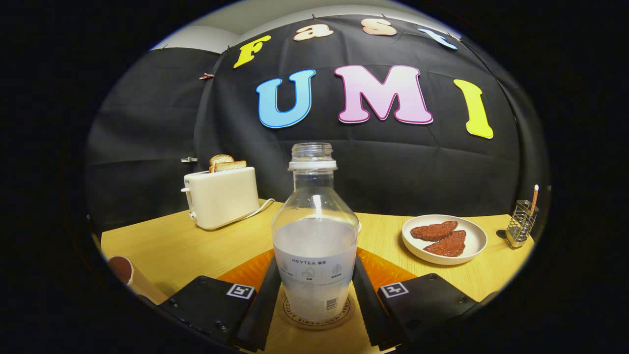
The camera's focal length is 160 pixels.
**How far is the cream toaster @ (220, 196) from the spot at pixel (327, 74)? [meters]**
Approximately 0.631 meters.

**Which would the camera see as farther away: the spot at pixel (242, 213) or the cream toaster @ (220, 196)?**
The spot at pixel (242, 213).

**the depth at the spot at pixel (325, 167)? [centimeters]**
Approximately 9.8 centimeters.

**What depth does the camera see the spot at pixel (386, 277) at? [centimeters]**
Approximately 8.5 centimeters.

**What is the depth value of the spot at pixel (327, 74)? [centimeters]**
Approximately 50.5 centimeters.

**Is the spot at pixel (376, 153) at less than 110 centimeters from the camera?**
Yes.

